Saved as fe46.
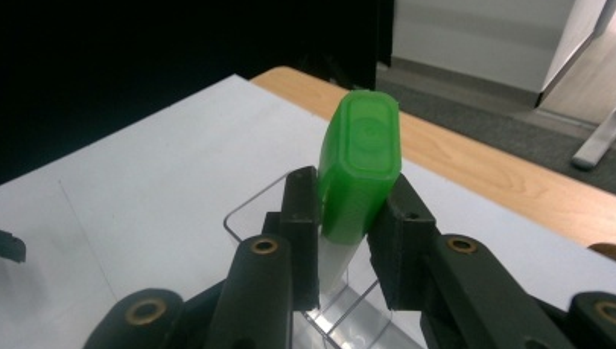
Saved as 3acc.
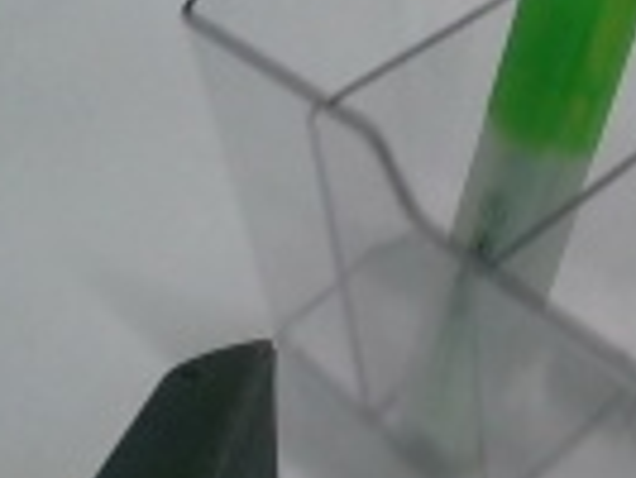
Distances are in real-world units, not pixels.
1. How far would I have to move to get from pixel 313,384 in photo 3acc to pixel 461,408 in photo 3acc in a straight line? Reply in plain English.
They're about 68 mm apart.
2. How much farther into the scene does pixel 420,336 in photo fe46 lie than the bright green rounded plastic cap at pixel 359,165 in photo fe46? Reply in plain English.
Around 152 mm, I think.
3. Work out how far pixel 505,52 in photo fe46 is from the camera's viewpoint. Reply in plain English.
I'd estimate 1589 mm.
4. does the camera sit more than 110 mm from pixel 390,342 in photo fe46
yes
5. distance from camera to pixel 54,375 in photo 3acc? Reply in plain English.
Pixel 54,375 in photo 3acc sits about 292 mm away.
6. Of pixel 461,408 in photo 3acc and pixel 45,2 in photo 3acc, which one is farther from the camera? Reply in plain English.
Pixel 45,2 in photo 3acc lies farther out.
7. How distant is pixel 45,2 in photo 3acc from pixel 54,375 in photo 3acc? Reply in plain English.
~197 mm
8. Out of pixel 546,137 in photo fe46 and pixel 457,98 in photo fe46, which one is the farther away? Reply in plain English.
Looks like pixel 457,98 in photo fe46.
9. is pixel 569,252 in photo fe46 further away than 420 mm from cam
no
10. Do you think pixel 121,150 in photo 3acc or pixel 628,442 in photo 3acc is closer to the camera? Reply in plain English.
Pixel 628,442 in photo 3acc is the nearer one.
